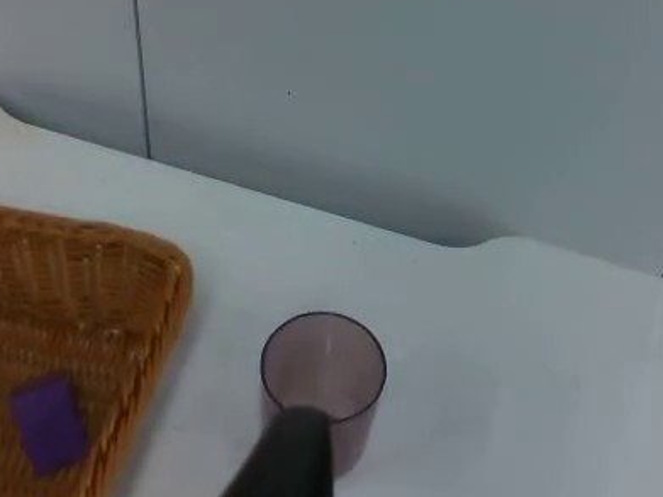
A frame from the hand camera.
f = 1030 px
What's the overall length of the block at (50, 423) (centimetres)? About 5.4 cm, I think.
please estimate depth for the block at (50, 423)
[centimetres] Its depth is about 59.7 cm.
